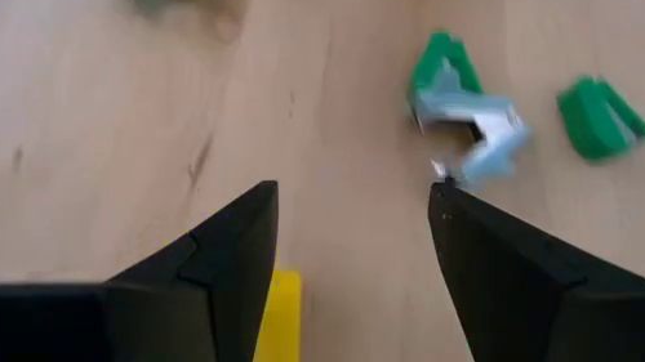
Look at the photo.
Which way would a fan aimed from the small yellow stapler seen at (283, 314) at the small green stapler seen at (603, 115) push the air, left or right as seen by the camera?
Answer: right
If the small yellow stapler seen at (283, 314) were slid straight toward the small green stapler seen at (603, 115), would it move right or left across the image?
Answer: right
